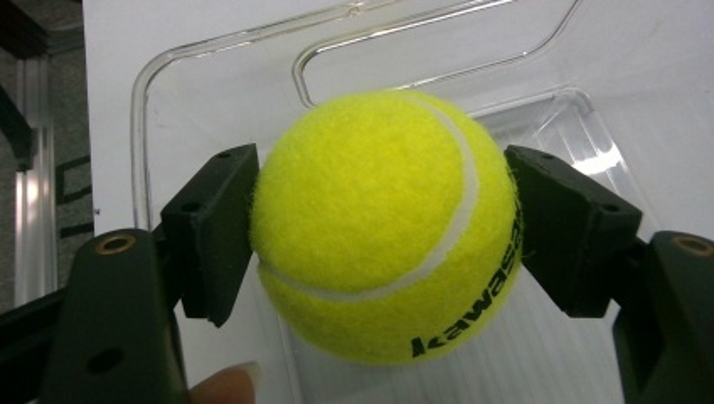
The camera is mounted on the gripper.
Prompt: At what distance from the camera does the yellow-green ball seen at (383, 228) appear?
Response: ~7.5 centimeters

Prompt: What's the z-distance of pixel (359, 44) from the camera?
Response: ~17.3 centimeters

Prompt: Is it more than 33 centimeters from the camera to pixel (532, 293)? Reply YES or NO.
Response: NO

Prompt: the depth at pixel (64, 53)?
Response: ~102.8 centimeters

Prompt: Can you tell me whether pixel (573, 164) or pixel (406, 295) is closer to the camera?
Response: Pixel (406, 295)

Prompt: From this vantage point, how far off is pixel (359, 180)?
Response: ~7.8 centimeters

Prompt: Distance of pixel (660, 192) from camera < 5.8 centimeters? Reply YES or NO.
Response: NO

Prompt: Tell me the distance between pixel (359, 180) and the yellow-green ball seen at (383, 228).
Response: ~1.1 centimeters

